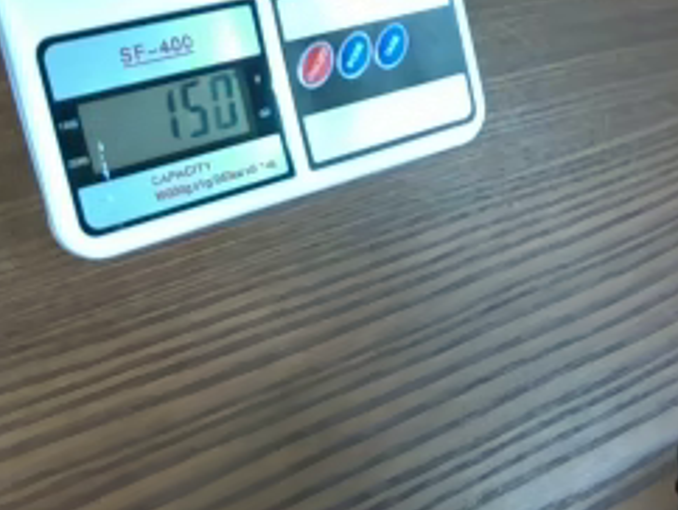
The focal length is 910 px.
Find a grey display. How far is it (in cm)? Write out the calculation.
Pixel: (183, 116)
Opposite edges: (88, 141), (248, 101)
Apparent span = sqrt((248 - 88)^2 + (141 - 101)^2) = 165 px
Real span ≈ 4.9 cm
Distance = focal length * real span / apparent span = 910 * 4.9 / 165 = 27.0 cm
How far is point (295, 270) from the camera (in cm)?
28.9
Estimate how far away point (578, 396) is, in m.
0.33
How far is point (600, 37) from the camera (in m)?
0.36
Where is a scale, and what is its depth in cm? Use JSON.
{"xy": [239, 40], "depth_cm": 27.0}
